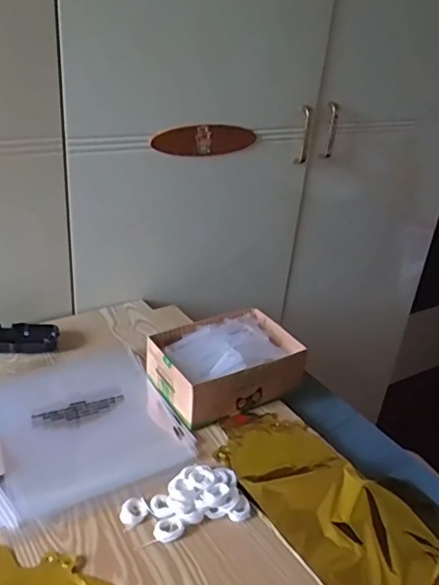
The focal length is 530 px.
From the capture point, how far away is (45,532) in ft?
1.724

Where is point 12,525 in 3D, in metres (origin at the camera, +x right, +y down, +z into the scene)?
(-0.206, 0.232, 0.528)

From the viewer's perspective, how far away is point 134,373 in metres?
0.746

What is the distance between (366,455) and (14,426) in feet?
1.479

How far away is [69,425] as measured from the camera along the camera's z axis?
0.656 m

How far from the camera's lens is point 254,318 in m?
0.783

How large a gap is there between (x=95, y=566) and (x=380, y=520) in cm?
29.1

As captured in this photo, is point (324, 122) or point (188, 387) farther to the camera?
point (324, 122)

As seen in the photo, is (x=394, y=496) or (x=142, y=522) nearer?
(x=142, y=522)

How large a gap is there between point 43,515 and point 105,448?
114 mm

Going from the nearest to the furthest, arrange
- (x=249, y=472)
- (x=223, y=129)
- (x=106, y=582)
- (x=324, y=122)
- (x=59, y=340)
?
(x=106, y=582)
(x=249, y=472)
(x=59, y=340)
(x=223, y=129)
(x=324, y=122)

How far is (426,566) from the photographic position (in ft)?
1.722

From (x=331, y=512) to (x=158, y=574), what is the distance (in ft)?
0.631

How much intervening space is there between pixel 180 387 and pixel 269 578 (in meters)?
0.235

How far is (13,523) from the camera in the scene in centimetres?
53.0

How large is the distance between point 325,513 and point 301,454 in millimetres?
91

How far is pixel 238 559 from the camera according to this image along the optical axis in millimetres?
521

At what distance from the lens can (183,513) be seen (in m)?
0.547

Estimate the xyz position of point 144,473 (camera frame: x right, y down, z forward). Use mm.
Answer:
(-86, 208, 609)

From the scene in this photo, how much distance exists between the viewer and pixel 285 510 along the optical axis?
569 mm

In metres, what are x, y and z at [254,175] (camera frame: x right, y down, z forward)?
(0.073, -0.242, 1.088)

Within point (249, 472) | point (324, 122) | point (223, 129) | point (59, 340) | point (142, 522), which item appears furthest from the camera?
point (324, 122)

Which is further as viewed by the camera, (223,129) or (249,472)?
(223,129)
